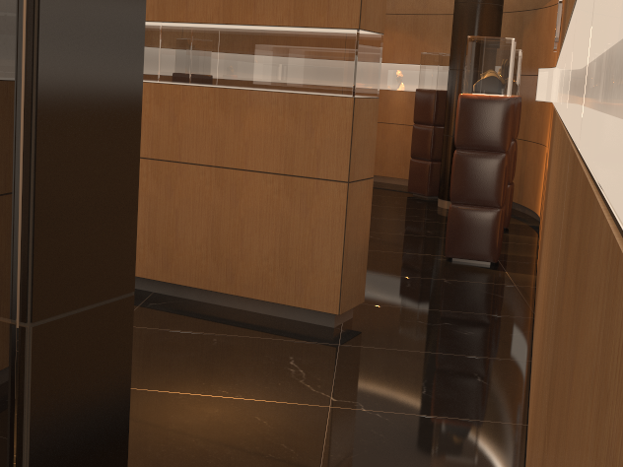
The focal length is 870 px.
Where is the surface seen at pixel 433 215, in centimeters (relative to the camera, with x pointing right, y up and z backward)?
(147, 22, -1059)

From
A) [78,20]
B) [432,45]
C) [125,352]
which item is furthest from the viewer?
[432,45]

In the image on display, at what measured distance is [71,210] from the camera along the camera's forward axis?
2.11 m

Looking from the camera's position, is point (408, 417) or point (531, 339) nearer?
point (408, 417)

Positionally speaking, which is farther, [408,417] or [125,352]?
[408,417]

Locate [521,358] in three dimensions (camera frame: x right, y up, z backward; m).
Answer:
(1.23, -0.73, -5.17)

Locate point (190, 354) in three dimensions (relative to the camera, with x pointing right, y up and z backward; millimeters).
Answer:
(-665, -663, -4844)

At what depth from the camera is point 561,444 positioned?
1077 mm

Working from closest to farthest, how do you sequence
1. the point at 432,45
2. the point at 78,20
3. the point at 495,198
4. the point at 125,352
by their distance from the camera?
the point at 78,20
the point at 125,352
the point at 495,198
the point at 432,45

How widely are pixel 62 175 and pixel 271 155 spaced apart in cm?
347

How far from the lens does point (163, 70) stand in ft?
19.0

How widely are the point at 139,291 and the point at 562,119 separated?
12.0ft

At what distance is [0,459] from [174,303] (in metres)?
3.81

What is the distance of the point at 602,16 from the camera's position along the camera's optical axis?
117 cm

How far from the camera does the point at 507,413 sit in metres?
4.28

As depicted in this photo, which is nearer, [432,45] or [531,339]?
[531,339]

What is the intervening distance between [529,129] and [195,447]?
8389mm

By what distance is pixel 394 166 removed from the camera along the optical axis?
13.5 metres

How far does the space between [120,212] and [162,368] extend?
7.96 ft

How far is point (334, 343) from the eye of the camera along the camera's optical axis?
205 inches

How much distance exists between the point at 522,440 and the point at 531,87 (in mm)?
7833

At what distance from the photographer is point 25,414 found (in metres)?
2.09

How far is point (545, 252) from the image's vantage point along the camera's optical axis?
149 inches
